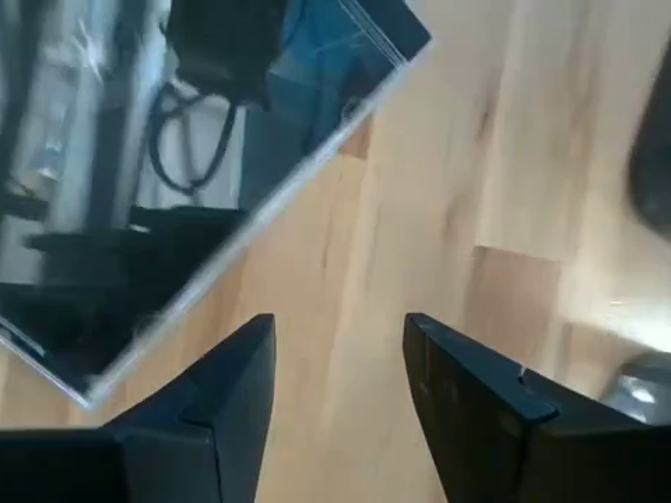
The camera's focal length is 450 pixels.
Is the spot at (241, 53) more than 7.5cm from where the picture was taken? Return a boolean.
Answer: true
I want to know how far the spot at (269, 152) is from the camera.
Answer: 13.0cm
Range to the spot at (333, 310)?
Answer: 13.9cm
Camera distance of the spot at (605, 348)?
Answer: 17.7cm
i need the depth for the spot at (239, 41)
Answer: 12.7cm
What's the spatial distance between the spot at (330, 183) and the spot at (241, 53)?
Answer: 4.5cm
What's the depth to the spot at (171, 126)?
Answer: 12.1cm
